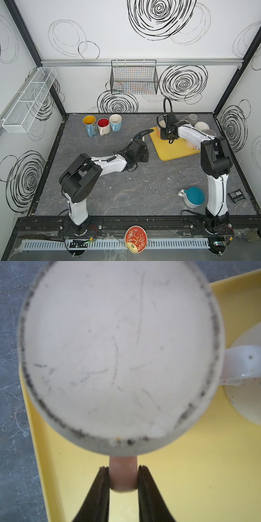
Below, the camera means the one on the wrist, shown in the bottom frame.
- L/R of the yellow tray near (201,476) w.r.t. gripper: right
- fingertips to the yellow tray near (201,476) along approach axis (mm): 24
